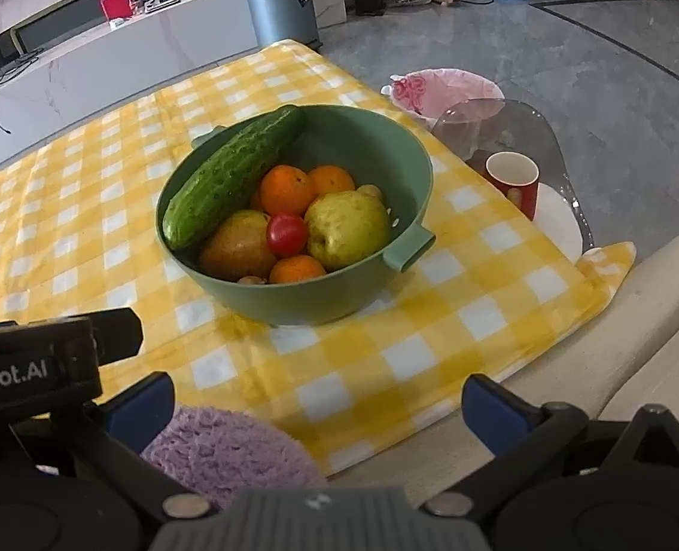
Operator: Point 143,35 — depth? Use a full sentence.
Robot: From where the picture was taken, point 143,35 is about 1423 mm away.
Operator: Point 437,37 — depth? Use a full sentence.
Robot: From where the picture was taken, point 437,37 is about 1592 mm away.
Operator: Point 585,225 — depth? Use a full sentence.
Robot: From where the picture was taken, point 585,225 is about 638 mm away.
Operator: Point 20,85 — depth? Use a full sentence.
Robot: From where the picture was taken, point 20,85 is about 1294 mm away.
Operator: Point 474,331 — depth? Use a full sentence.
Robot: From where the picture was taken, point 474,331 is about 293 mm away.
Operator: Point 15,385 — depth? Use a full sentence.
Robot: From where the picture was taken, point 15,385 is about 67 mm away.
